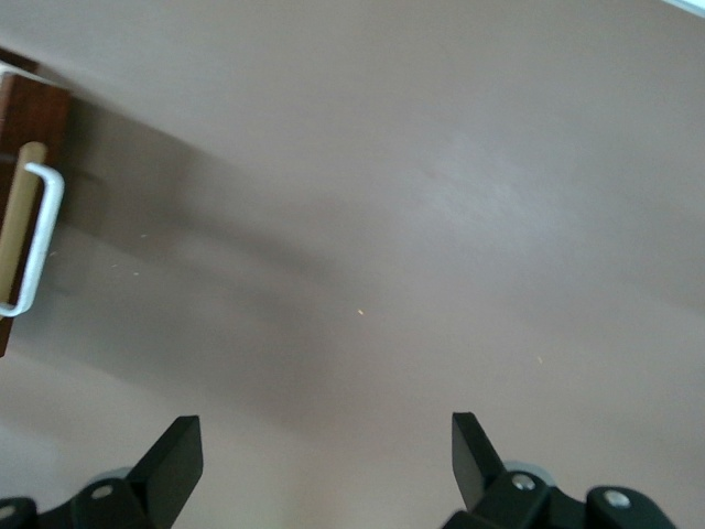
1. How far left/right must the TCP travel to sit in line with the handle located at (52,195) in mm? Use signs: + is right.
-291
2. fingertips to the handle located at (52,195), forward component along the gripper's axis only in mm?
277
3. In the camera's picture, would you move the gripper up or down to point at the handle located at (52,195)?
up
